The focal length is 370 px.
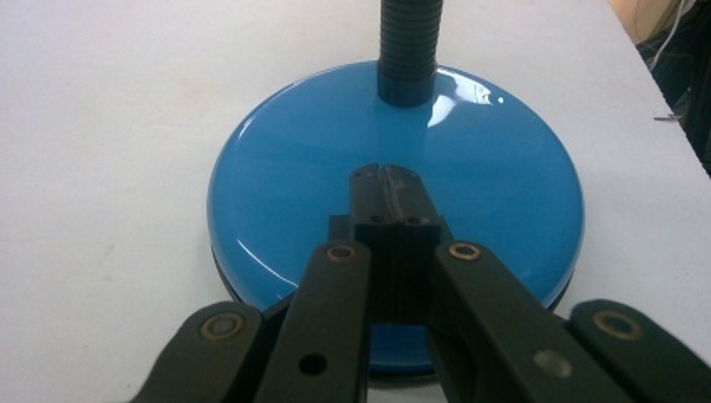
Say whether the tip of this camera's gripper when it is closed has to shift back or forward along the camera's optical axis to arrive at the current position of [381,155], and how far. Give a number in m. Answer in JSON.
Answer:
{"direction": "forward", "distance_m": 0.023}

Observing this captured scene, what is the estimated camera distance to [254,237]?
0.384 ft

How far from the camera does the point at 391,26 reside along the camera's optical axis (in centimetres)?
13.3

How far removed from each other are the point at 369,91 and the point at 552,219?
8.8 centimetres

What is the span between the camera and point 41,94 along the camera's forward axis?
209 millimetres

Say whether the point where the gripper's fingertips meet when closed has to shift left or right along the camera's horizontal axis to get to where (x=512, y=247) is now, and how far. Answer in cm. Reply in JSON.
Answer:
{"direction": "right", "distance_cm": 4.0}

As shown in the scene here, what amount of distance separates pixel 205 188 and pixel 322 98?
2.58 inches

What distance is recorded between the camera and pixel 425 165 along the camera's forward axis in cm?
13.2

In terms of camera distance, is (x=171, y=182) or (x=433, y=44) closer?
(x=433, y=44)

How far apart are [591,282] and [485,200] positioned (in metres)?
0.051

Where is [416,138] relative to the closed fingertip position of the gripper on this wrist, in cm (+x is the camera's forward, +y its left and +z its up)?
(2.8, -1.5, 3.1)

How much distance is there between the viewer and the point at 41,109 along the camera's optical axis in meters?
0.200

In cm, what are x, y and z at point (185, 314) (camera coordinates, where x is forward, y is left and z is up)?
(12.6, 5.9, -4.0)

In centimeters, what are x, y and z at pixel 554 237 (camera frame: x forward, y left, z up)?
(11.6, -6.4, -1.2)

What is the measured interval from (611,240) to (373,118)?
10.4cm

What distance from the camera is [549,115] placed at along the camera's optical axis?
18.6cm

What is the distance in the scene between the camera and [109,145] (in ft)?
0.596

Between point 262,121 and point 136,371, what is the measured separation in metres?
0.098

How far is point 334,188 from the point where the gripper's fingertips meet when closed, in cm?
2.4

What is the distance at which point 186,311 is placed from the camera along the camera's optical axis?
0.417 feet

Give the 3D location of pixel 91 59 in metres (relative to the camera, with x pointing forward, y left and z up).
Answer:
(0.232, 0.169, 0.091)

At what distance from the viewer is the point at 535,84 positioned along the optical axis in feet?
0.662

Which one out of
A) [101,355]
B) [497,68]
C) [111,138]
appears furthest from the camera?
[497,68]

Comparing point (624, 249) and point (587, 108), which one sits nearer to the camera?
point (624, 249)

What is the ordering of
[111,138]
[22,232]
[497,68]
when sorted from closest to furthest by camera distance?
[22,232] < [111,138] < [497,68]

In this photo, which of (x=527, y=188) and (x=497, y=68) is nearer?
(x=527, y=188)

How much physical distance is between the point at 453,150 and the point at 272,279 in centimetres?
8.0
